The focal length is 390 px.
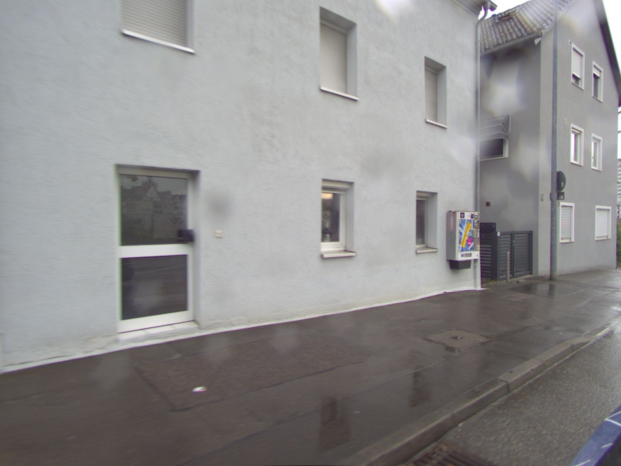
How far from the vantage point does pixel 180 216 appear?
4852 millimetres

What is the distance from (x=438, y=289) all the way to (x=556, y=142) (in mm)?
6492

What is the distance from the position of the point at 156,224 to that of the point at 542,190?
38.5 feet

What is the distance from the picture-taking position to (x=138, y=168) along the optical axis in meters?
4.52

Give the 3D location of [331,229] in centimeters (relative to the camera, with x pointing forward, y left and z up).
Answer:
(673, -36, 6)

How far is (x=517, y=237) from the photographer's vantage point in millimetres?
12565

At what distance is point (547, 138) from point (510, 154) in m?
1.08

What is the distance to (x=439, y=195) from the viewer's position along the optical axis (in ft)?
26.8

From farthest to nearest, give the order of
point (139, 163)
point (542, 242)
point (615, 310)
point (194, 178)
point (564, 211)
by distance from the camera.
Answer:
point (564, 211) > point (542, 242) > point (615, 310) > point (194, 178) > point (139, 163)

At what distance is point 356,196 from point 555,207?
9.41 m

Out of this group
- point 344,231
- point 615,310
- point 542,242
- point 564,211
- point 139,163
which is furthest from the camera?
point 564,211

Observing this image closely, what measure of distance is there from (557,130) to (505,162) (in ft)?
6.09

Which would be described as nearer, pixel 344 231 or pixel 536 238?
pixel 344 231

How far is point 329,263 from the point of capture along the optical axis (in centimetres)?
618

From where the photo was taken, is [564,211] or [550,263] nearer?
[550,263]

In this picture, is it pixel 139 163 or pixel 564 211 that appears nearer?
pixel 139 163

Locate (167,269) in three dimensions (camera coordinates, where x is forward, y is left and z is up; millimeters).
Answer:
(4779, 1781, -437)

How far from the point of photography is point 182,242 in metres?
4.88

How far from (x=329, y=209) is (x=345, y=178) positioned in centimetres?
56

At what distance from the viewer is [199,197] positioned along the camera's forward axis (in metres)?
4.85

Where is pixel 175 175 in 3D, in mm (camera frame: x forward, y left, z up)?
(4821, 1699, 691)

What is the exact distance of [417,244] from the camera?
7.75 m

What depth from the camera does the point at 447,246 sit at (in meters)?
8.36
